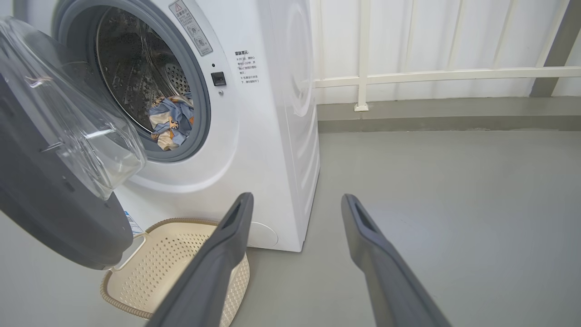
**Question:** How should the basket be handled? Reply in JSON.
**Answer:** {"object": "cream basket", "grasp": "pinch the rim", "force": "gentle but firm", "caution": "avoid bumping the open door above it"}

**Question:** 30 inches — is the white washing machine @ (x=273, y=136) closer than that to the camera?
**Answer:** yes

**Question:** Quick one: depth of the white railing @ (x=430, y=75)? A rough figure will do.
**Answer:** 39 inches

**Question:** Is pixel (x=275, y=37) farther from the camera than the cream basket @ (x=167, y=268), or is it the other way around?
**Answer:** the cream basket @ (x=167, y=268)

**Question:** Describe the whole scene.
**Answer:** A white front-loading washing machine stands with its door open and some blue and tan fabric inside the drum. A cream perforated basket sits on the grey floor below the door, and two dark gripper fingers reach in from the bottom. Behind, a pale railing runs along a low raised edge.

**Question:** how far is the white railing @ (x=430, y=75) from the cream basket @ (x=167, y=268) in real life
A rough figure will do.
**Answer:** 49 inches

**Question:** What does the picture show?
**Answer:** A robot gripper faces an open front-loading washing machine with a basket on the floor beneath its door.

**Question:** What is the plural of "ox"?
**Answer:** Oxen

